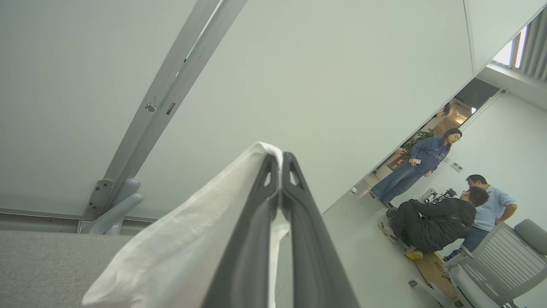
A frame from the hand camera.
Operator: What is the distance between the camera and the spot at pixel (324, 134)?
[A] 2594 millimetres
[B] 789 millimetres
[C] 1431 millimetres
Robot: B
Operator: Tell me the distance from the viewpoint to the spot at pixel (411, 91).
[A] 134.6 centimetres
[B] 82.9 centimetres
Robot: B
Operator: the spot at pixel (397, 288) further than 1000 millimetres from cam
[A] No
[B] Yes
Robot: B
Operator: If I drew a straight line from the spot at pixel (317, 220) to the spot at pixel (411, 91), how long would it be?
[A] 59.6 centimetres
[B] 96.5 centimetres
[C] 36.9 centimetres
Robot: B
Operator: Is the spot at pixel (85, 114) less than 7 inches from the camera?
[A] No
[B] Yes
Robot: A
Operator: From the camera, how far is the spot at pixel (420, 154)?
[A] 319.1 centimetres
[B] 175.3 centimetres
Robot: A
